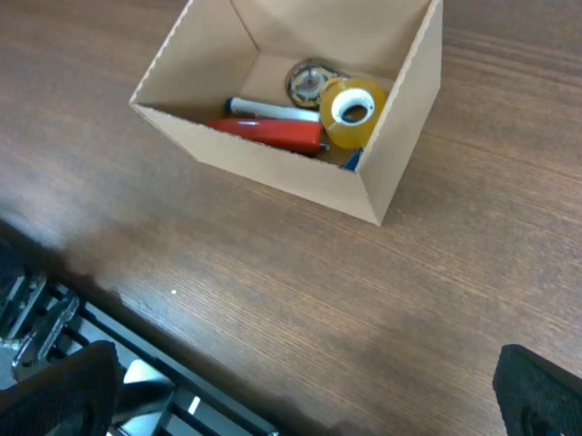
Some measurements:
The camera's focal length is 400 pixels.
I need the offset from my fingertips to the tape roll at 352,96 along my own left/right, up/down and forward/back axes. Report lengths in centimetres. Return JSON. Positive means right and down and forward.
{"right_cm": 3.3, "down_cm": -2.7, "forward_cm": 26.1}
displacement to the box at 238,40, fingertip origin, gripper axes
Report lengths in centimetres. Return JSON. Use signs: + is right and down and forward.
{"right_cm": -6.9, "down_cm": -6.9, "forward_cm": 33.0}
